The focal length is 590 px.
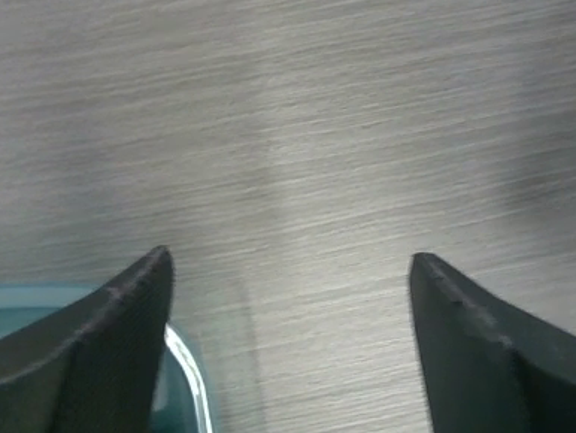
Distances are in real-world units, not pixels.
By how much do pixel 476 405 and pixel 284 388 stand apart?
0.317 metres

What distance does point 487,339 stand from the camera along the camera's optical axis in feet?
0.299

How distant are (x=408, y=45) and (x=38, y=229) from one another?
27.6 cm

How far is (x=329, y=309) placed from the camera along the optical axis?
39.9 cm

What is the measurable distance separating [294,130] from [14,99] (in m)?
0.187

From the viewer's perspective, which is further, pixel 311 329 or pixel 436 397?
pixel 311 329

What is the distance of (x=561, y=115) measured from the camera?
0.392 m

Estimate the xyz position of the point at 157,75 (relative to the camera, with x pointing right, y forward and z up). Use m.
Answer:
(-0.087, 0.388, 0.094)

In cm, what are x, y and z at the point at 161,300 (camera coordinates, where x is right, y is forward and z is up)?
(-2.9, 13.8, -1.9)

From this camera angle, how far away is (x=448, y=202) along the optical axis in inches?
15.54

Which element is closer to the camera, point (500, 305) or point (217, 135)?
point (500, 305)

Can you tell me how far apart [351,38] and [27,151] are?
22.8 cm

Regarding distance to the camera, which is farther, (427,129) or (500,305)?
(427,129)

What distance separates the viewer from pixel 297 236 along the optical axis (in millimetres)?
395

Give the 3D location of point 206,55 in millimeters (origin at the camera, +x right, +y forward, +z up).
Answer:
(-54, 388, 107)

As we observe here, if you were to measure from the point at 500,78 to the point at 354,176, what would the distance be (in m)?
0.121

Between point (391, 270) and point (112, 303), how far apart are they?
307 millimetres

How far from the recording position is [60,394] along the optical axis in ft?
0.263

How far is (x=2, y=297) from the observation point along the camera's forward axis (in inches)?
12.57

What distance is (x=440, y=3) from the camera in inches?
15.21

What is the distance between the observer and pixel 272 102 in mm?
390
